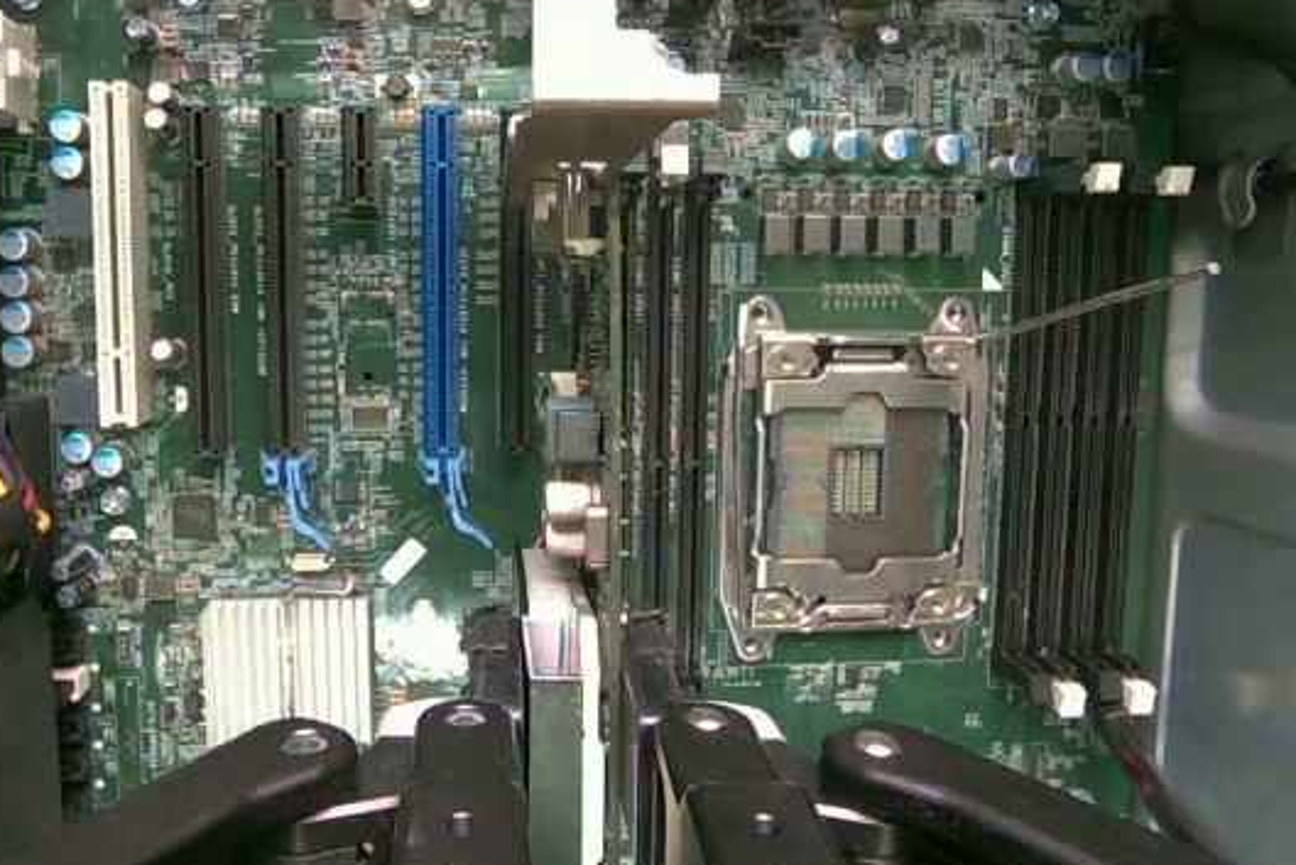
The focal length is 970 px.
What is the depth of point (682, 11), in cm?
25.1
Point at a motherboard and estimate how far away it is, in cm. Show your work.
Location: (324, 358)
Edge pixels: (9, 364), (1158, 361)
Apparent span = √((1158 − 9)² + (364 − 361)²) = 1149 px
Actual span ≈ 31.3 cm
Depth = focal length × actual span / apparent span = 970 × 31.3 / 1149 = 26.4 cm
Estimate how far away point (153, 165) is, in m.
0.25
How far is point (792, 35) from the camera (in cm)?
24.5
